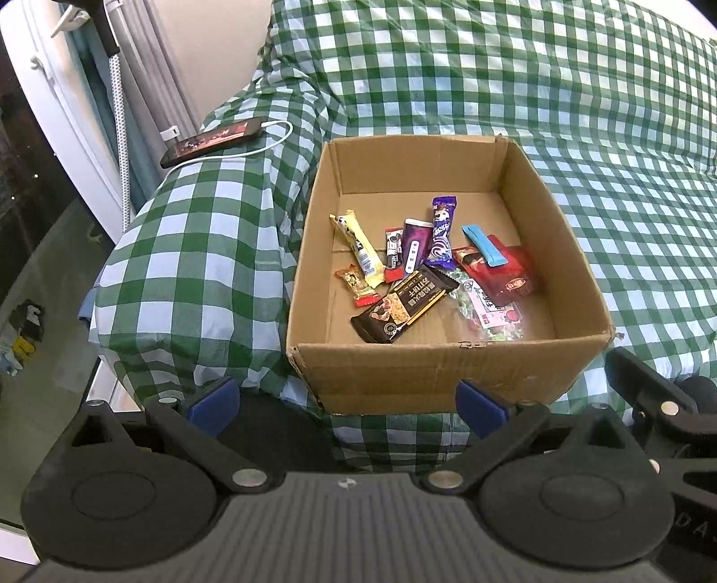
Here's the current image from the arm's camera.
checking depth order, the phone near column 210, row 139 or the black bar near column 403, row 302 nearer the camera?
=> the black bar
What is the direct line distance between the open cardboard box near column 448, row 376 and the black bar near column 403, row 302?
=> 0.113 m
please estimate depth for the purple bar near column 442, row 233
=> 0.407 m
Is the red pack near column 506, row 268 farther from the camera than the spot at column 190, row 145?
=> no
For this image, is the camera closer to the open cardboard box near column 448, row 376 or not, when compared with the yellow bar near column 358, row 249?
=> yes
